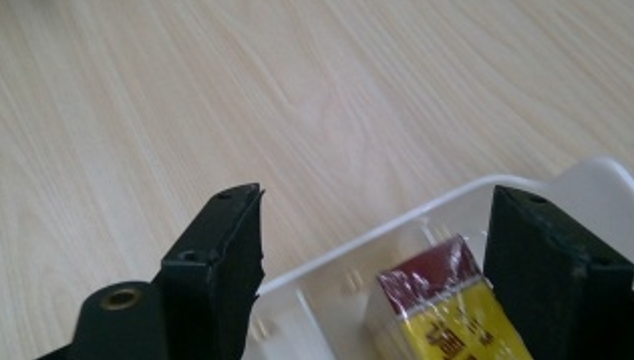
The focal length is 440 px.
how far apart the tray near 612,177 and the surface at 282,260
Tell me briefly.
~6.0 inches
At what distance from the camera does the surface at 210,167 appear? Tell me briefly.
Roughly 9.9 inches from the viewpoint.
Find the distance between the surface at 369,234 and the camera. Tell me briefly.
Somewhere near 9.0 inches.
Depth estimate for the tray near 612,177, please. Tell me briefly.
Close to 5.8 inches.
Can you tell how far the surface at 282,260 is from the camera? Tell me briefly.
Somewhere near 9.1 inches.
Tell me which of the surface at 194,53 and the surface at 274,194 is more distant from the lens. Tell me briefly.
The surface at 194,53, I'd say.
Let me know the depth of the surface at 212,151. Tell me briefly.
Approximately 10.1 inches.
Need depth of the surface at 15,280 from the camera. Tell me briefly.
About 9.1 inches.
